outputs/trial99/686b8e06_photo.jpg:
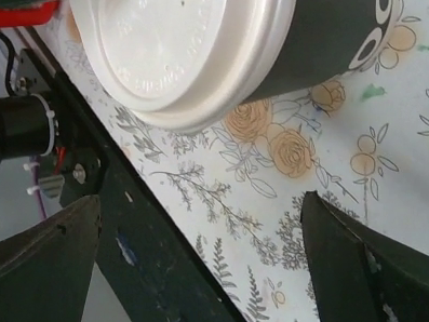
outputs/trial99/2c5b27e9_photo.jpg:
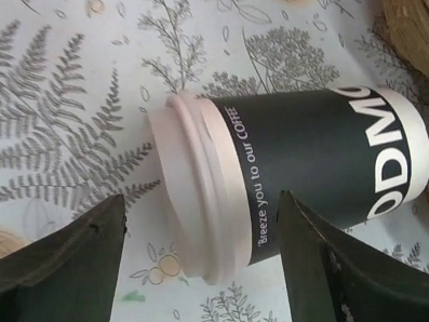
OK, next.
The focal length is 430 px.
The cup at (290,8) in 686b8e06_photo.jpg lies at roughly 0.113 meters from the camera.
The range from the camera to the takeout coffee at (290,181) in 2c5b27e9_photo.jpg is 0.171 meters.
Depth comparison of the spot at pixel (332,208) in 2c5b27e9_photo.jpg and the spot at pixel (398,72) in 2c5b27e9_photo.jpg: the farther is the spot at pixel (398,72) in 2c5b27e9_photo.jpg.
